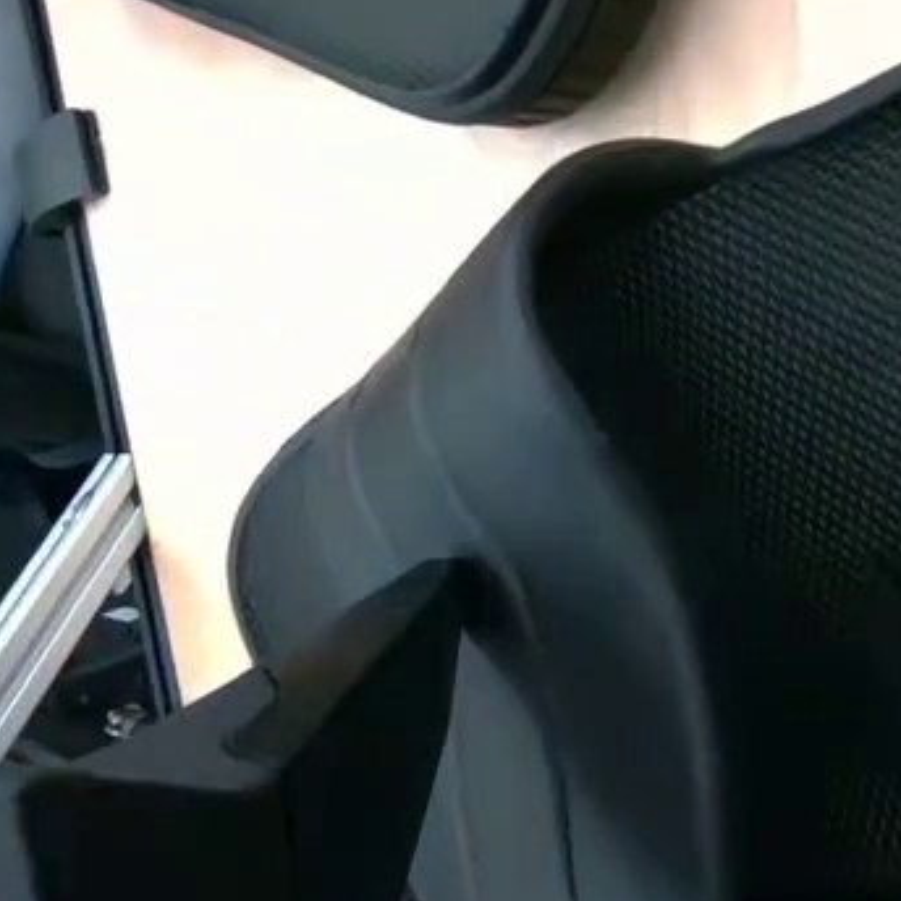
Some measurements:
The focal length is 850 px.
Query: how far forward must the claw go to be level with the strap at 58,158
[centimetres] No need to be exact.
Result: approximately 17cm
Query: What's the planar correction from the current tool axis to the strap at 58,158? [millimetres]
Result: left 166mm, up 48mm
